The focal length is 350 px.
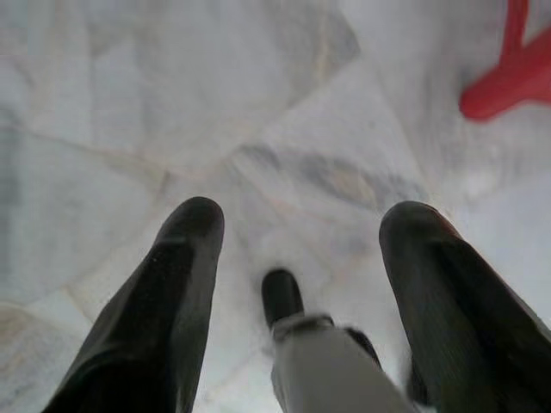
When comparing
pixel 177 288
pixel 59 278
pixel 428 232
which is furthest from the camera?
pixel 59 278

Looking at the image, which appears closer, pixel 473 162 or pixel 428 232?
pixel 428 232

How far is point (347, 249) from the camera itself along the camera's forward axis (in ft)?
2.168

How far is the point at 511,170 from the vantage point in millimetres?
695

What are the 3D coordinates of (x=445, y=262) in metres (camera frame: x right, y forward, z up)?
(0.034, 0.072, -0.012)

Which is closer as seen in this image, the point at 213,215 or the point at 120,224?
the point at 213,215

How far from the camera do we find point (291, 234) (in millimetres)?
661

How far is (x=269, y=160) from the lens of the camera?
0.677 m

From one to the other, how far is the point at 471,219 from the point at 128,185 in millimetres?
660

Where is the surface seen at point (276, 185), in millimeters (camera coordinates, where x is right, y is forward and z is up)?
(-3, 671, 39)

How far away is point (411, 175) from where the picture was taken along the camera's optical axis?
684 mm

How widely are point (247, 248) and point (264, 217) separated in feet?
0.216

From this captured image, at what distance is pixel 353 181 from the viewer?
0.677 meters

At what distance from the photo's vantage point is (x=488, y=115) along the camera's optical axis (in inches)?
26.55

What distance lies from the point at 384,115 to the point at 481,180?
22.9 cm

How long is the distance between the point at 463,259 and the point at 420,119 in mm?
698

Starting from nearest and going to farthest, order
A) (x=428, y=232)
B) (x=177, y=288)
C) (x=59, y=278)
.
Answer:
(x=177, y=288) → (x=428, y=232) → (x=59, y=278)

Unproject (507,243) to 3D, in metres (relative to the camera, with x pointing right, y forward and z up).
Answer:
(0.444, 0.680, -0.072)

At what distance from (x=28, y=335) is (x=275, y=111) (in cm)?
61.3

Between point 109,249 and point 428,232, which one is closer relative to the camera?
point 428,232

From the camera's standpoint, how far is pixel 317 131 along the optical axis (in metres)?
0.687

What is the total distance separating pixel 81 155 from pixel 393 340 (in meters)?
0.685

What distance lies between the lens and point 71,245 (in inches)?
25.64
